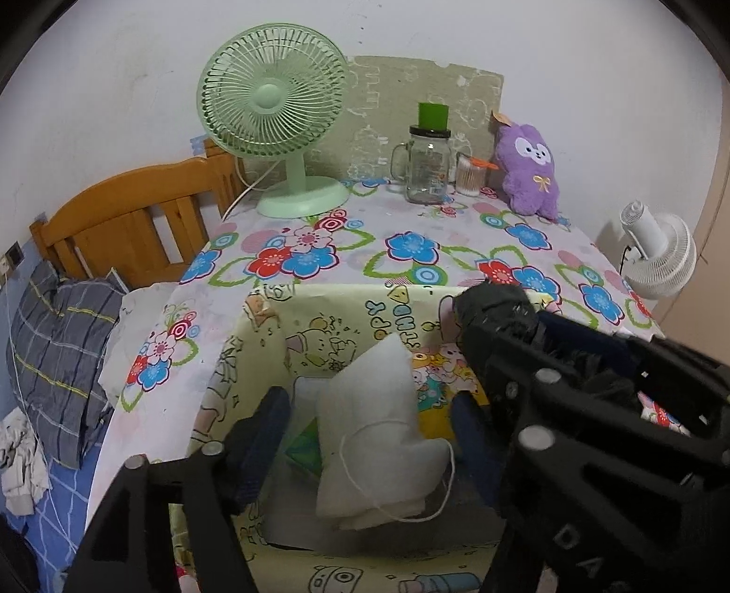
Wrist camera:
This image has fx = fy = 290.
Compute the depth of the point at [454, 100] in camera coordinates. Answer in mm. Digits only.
489
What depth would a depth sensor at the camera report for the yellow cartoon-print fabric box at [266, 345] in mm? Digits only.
169
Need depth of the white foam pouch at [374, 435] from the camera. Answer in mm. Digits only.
92
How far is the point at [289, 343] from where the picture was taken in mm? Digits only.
194
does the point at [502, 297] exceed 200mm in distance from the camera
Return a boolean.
false
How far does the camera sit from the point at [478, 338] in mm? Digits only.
104
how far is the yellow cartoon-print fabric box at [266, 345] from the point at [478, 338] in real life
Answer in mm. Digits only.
124
